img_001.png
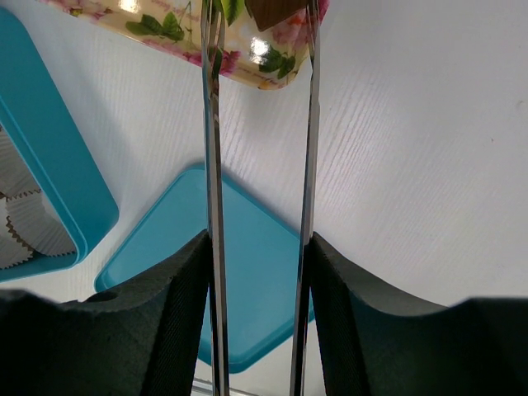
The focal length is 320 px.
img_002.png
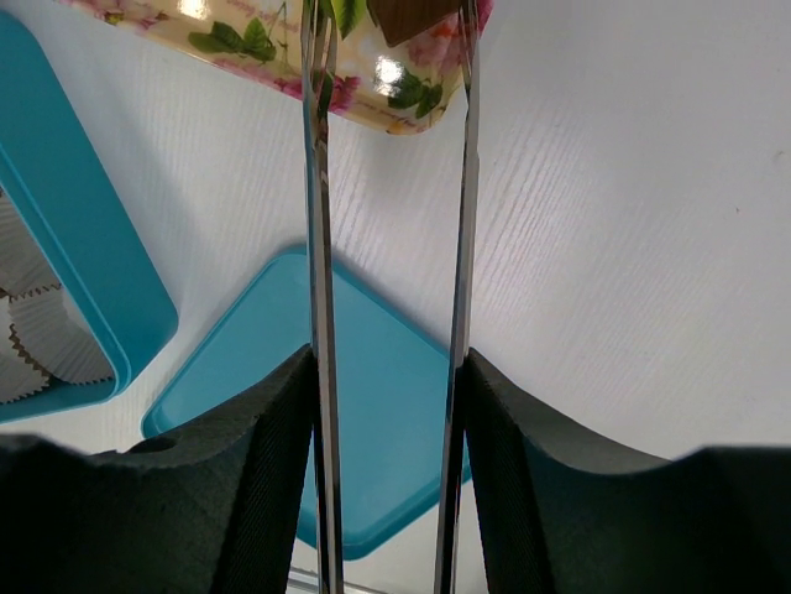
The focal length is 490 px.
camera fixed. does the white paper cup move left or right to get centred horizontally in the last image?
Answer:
right
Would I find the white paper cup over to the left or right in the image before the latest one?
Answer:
left
